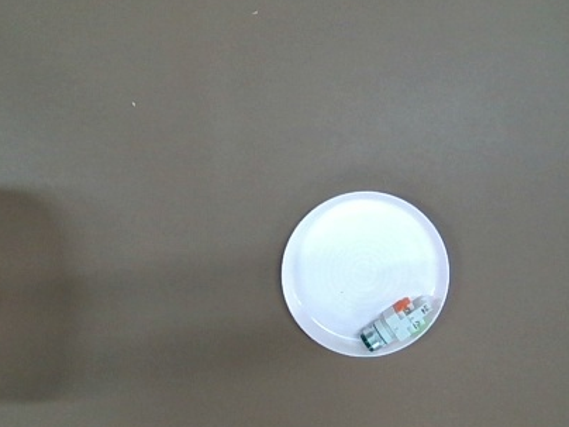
What's the depth to the spot at 527,286 (cm)? Round it.
59 cm.

Range to the spot at 161,285 (cm)? Round it.
Somewhere near 63 cm.

For this image, determine the depth of the spot at 347,97. (Unit: cm) Round it.
60 cm or so.

distance from camera to the spot at 95,219 (cm)? Round it.
Maybe 64 cm.

Now find how far the spot at 130,14 is from the spot at 347,97. (Unit: cm) Round it.
Looks like 26 cm.

